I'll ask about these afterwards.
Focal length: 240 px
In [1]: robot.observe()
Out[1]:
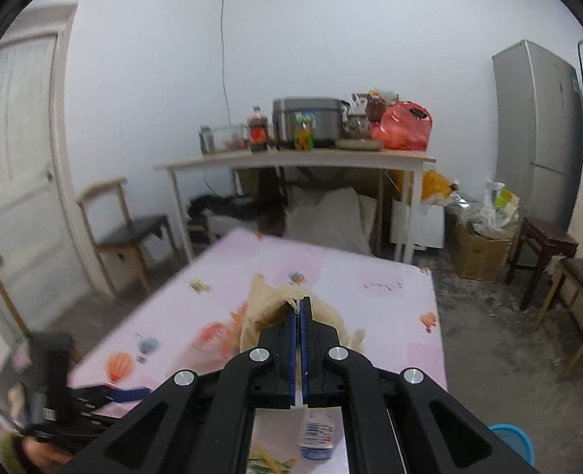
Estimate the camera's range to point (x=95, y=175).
1.070 m

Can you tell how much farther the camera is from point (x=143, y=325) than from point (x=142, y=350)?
0.060 m

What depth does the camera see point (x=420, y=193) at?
0.708 m

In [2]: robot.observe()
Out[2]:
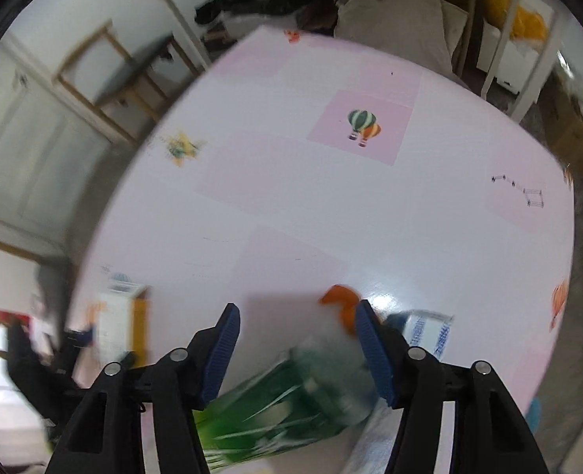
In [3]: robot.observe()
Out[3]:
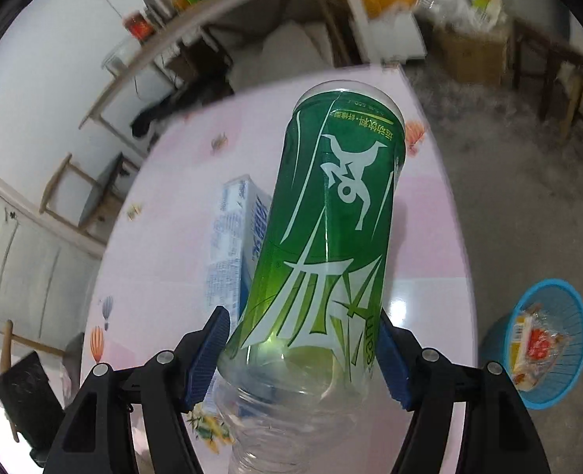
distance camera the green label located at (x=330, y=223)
0.092 m

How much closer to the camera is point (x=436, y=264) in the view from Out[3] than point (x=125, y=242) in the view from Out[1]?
0.852 m

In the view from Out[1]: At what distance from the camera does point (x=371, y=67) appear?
1.580 m

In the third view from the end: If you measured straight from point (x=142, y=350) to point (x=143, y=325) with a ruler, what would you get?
0.073 m

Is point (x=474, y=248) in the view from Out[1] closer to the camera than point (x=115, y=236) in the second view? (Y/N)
N

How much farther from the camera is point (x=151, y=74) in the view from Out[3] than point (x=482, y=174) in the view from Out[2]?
0.896 m

